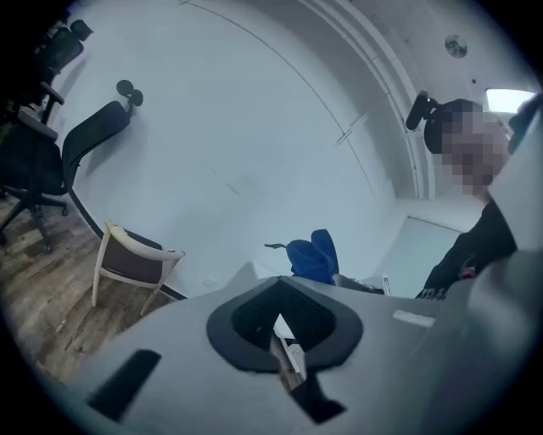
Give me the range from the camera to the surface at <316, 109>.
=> 86.8 cm.
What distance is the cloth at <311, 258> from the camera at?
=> That's 16.8 cm.
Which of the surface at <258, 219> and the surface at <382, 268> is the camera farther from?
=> The surface at <382, 268> is deeper.
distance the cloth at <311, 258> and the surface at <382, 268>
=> It's about 261.7 cm.
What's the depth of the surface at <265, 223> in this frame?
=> Estimated at 96.7 cm.
